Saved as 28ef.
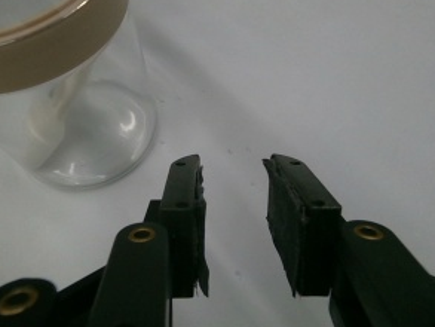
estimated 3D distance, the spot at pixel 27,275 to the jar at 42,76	92 mm
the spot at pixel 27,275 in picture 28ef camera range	145 mm
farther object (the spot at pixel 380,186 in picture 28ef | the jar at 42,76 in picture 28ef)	the spot at pixel 380,186 in picture 28ef
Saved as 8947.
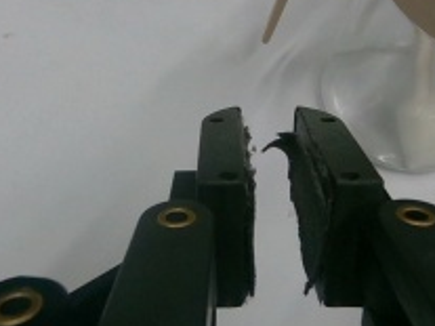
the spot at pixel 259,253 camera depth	185 mm
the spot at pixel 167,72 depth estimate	219 mm
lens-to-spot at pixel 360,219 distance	80 mm
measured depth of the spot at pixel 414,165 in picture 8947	209 mm
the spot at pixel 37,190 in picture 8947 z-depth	186 mm
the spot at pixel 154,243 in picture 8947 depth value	70 mm
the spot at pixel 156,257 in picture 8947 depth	67 mm
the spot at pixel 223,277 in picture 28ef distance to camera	145 mm
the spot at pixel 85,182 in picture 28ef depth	167 mm
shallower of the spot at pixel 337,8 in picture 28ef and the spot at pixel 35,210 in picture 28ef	the spot at pixel 35,210 in picture 28ef
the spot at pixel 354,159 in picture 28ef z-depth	174 mm
